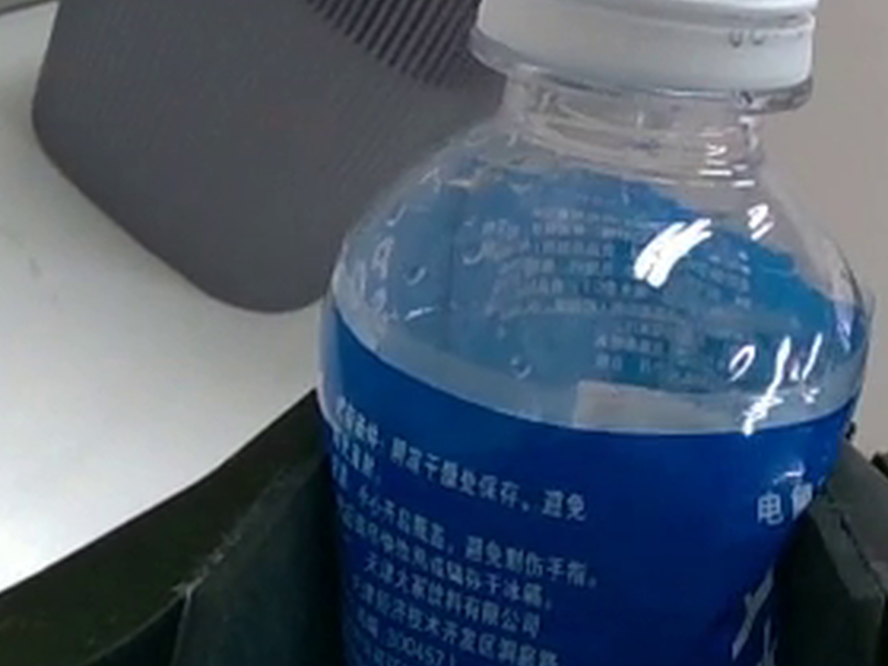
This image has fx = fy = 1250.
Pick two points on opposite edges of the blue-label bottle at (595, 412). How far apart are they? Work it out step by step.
Real span: about 4.8 cm
Edges: (322, 402), (848, 422)
Span in pixels = sqrt((848 - 322)^2 + (422 - 402)^2) = 526 px
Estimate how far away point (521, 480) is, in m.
0.10
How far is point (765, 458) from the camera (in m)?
0.11
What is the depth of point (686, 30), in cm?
10.7
